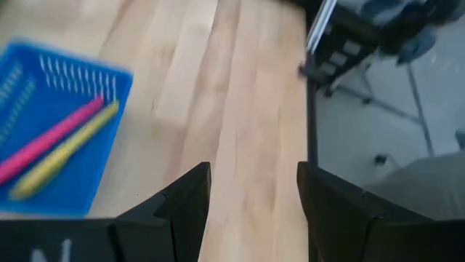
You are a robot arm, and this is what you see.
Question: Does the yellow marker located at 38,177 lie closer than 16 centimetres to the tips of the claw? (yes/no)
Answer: No.

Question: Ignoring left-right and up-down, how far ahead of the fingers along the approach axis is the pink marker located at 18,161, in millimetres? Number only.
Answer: 104

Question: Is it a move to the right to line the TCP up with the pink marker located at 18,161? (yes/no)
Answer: No.

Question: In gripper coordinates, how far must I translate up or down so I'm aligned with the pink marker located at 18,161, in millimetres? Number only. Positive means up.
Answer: -46

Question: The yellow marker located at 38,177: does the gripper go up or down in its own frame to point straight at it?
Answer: down

